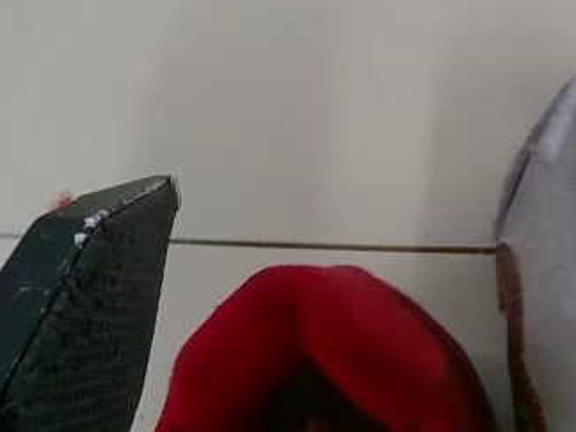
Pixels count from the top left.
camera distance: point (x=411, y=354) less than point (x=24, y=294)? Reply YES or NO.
NO
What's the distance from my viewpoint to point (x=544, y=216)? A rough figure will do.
approximately 12cm
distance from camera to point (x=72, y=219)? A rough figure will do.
approximately 8cm
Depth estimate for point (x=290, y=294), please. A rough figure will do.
approximately 11cm
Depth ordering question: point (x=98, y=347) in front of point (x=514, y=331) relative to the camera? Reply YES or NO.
YES
